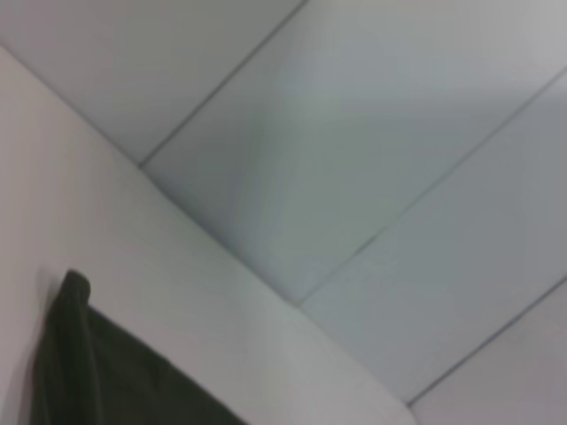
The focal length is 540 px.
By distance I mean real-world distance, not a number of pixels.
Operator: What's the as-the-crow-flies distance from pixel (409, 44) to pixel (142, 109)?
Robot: 43.1 cm
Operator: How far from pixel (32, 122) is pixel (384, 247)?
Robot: 63.8 cm
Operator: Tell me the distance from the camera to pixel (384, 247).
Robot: 101.9 cm
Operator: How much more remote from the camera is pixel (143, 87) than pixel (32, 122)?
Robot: 13.9 cm
